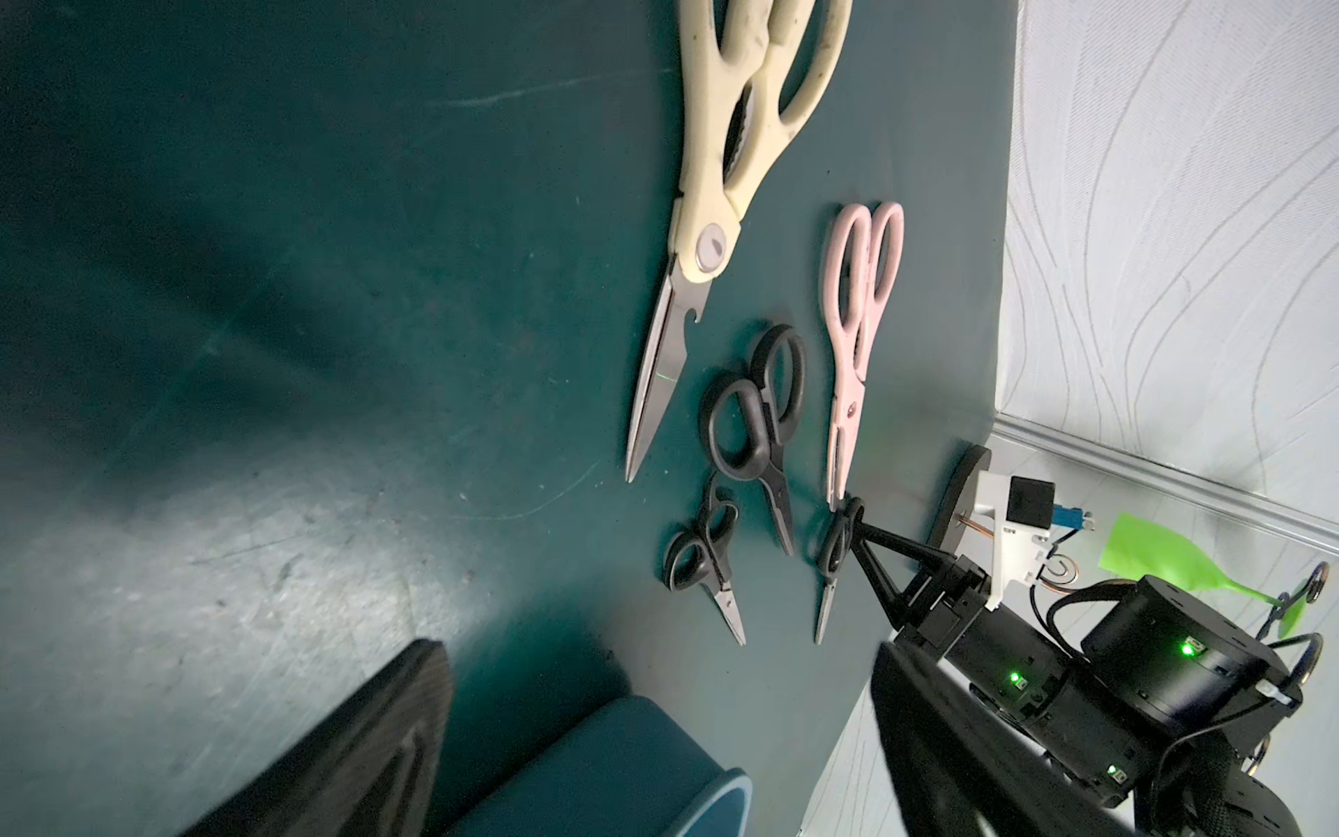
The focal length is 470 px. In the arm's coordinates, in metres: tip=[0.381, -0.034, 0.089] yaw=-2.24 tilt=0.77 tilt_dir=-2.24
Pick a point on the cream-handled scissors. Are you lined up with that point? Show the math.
Cream-handled scissors: pixel (732, 77)
Spot straight below the gripper: (492, 498)
Gap right in the picture ~ 0.091 m
Gap up in the picture ~ 0.109 m
Picture right, in the arm's axes = (cos(yaw), sin(yaw)) = (cos(-2.24), sin(-2.24)) = (-0.620, -0.784)
Picture up, in the arm's axes = (-sin(yaw), cos(yaw)) = (0.784, -0.620)
Move = gap right * picture right + gap up * picture up = 0.091 * (-0.620, -0.784) + 0.109 * (0.784, -0.620) = (0.029, -0.139) m
New position = tip + move = (0.381, -0.034) + (0.029, -0.139) = (0.410, -0.173) m
Distance to move = sqrt(0.029**2 + (-0.139)**2) = 0.142 m
Lined up (within 0.02 m)? 0.142 >= 0.02, so no
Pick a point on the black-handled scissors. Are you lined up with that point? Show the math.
Black-handled scissors: pixel (769, 425)
Spot straight below the gripper: (492, 498)
Gap right in the picture ~ 0.137 m
Gap up in the picture ~ -0.024 m (measured in the arm's xy plane; from this camera angle, the point appears above the landing spot)
Picture right, in the arm's axes = (cos(yaw), sin(yaw)) = (cos(-2.24), sin(-2.24)) = (-0.620, -0.784)
Picture up, in the arm's axes = (-sin(yaw), cos(yaw)) = (0.784, -0.620)
Move = gap right * picture right + gap up * picture up = 0.137 * (-0.620, -0.784) + (-0.024) * (0.784, -0.620) = (-0.104, -0.093) m
New position = tip + move = (0.381, -0.034) + (-0.104, -0.093) = (0.277, -0.127) m
Distance to move = sqrt((-0.104)**2 + (-0.093)**2) = 0.140 m
Lined up (within 0.02 m)? 0.140 >= 0.02, so no
